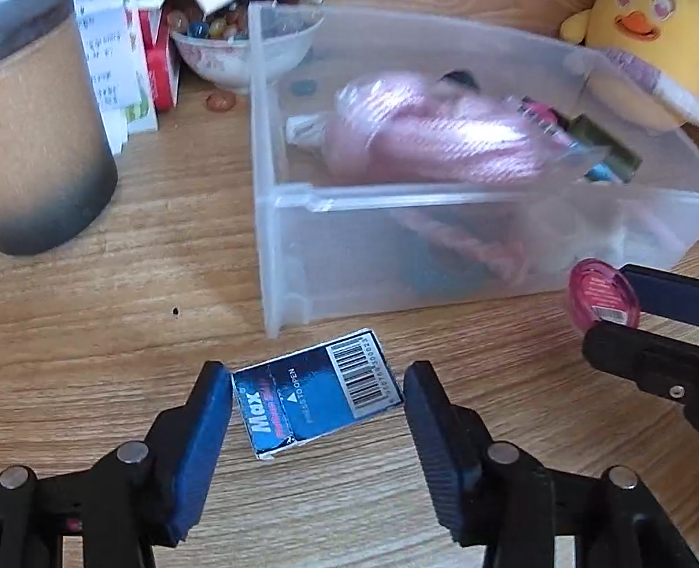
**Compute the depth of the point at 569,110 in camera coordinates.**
288 mm

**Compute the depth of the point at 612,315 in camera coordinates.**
134 mm

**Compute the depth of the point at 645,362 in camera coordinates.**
109 mm

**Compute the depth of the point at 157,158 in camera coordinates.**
222 mm

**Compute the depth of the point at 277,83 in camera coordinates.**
241 mm

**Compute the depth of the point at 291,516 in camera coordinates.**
128 mm

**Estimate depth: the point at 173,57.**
227 mm

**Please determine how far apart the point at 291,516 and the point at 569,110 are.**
335 mm

